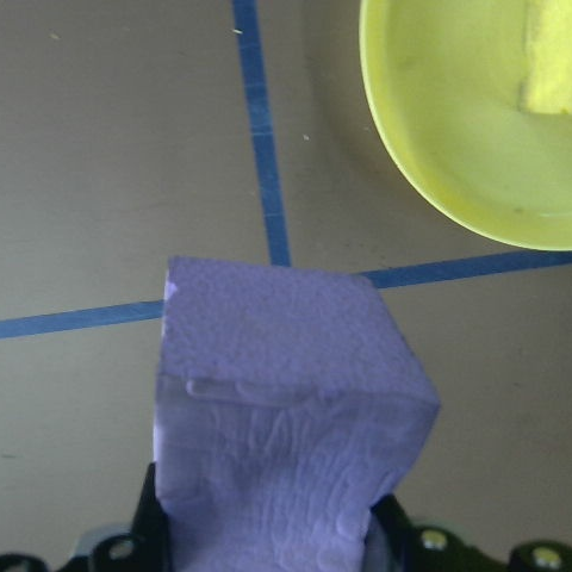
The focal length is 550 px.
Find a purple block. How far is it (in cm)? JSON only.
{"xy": [296, 408], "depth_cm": 11.2}
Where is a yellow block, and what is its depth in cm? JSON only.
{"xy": [561, 32], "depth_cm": 22.5}
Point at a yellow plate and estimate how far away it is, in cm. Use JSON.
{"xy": [508, 172], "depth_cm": 24.7}
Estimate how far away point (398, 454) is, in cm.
11.8
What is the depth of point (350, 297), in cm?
14.9
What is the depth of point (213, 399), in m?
0.109
